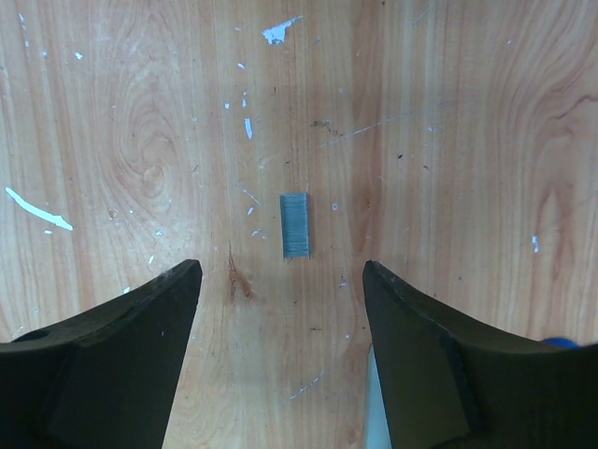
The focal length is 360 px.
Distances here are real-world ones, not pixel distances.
Input: How much is the distance from point (444, 375) to point (545, 117)? No need to be exact. Answer in a sentence.
Output: That's roughly 15 cm.
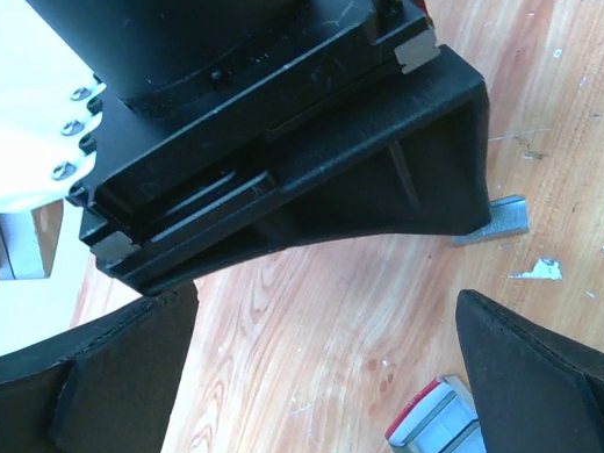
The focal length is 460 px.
Input: How much is the distance from point (95, 332) to point (296, 361)? No need to be exact. Answer in a sentence.
Output: That's roughly 15 cm.
